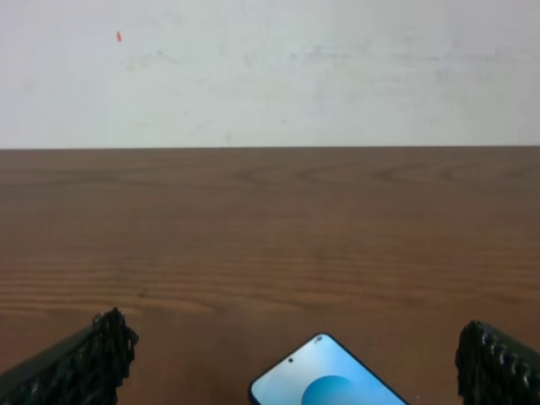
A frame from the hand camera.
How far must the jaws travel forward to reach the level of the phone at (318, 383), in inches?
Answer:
about 4.1 inches
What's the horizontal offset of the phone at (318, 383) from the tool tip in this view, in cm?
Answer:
1.7 centimeters to the right
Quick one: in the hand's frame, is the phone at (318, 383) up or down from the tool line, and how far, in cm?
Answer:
14.4 centimeters down
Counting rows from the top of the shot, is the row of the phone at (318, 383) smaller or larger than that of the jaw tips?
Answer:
larger
